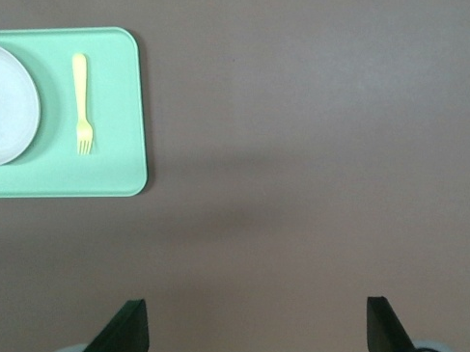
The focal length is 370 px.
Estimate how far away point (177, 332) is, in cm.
65.5
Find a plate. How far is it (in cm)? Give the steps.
Position in the image: (4, 94)
Opposite edges: (5, 49), (5, 163)
Apparent size = 163 − 49 = 114 px
Physical size ≈ 18.0 cm
Depth = focal length × physical size ÷ apparent size = 370 × 18.0 ÷ 114 = 58.4 cm
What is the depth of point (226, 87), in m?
0.586
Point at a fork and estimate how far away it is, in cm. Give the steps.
Position in the image: (79, 60)
Opposite edges: (80, 53), (86, 153)
Apparent size = √((86 − 80)² + (153 − 53)²) = 100 px
Physical size ≈ 15.8 cm
Depth = focal length × physical size ÷ apparent size = 370 × 15.8 ÷ 100 = 58.5 cm
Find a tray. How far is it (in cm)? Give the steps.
Position in the image: (49, 170)
Opposite edges: (57, 28), (59, 195)
Apparent size = √((59 − 57)² + (195 − 28)²) = 167 px
Physical size ≈ 26.8 cm
Depth = focal length × physical size ÷ apparent size = 370 × 26.8 ÷ 167 = 59.4 cm
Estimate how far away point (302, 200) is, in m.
0.609
